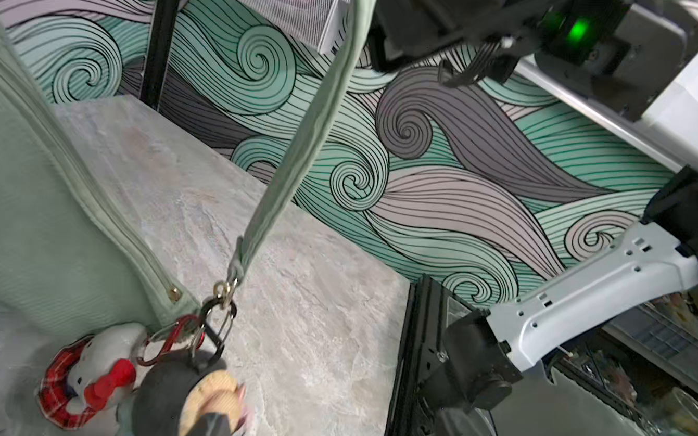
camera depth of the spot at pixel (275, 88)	73.0 cm
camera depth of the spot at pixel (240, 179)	70.2 cm
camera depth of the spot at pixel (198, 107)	79.1 cm
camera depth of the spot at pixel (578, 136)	62.6 cm
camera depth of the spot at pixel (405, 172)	72.6 cm
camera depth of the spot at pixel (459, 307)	74.6 cm
